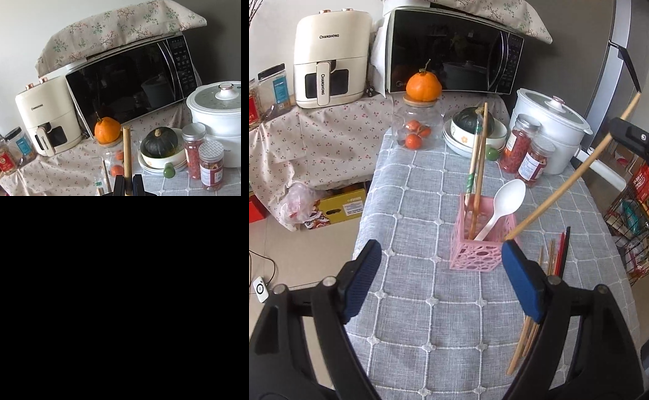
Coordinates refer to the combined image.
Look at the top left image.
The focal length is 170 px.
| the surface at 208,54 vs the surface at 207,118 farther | The surface at 208,54 |
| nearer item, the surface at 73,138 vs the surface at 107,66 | The surface at 107,66 |
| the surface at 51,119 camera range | 61.0 centimetres |
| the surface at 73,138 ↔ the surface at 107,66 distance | 31.9 centimetres |
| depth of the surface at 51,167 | 62.0 centimetres |
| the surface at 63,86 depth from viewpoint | 66.1 centimetres |
